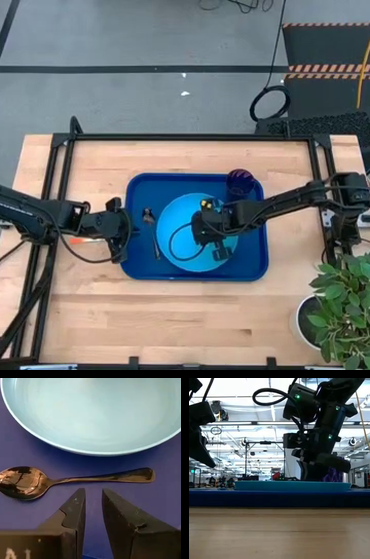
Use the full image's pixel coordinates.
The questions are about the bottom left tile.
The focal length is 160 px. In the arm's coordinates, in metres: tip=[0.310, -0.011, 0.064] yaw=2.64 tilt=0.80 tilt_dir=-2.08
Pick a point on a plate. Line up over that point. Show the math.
Plate: at (102, 411)
Where the gripper would land: (88, 516)
Offset right in the image ~ 0.022 m
Offset up in the image ~ 0.134 m
Image right, in the arm's axes = (cos(yaw), sin(yaw)) = (cos(2.64), sin(2.64)) = (-0.877, 0.481)
Image up, in the arm's axes = (-sin(yaw), cos(yaw)) = (-0.481, -0.877)
Move = offset right * image right + offset up * image up = 0.022 * (-0.877, 0.481) + 0.134 * (-0.481, -0.877) = (-0.084, -0.107) m
Target = tip + move = (0.310, -0.011) + (-0.084, -0.107) = (0.226, -0.118) m
Distance to move = sqrt((-0.084)**2 + (-0.107)**2) = 0.136 m
Already lined up (within 0.02 m)? 0.136 >= 0.02, so no
